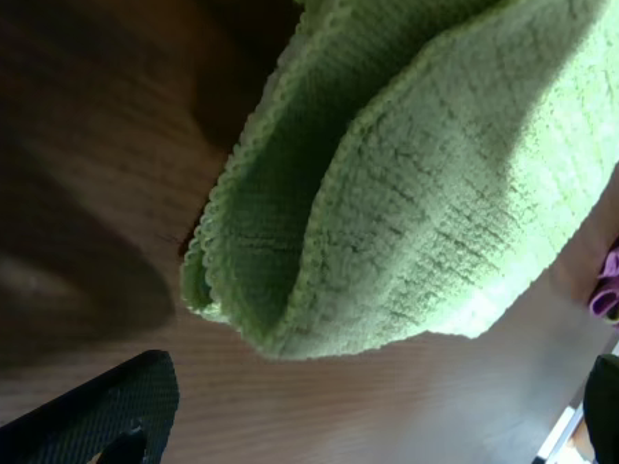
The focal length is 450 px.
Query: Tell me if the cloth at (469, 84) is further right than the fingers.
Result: yes
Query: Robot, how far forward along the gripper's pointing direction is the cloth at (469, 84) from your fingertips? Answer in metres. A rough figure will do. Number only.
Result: 0.02
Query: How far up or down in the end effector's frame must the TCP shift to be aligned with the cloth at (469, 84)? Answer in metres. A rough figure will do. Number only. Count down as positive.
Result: -0.06
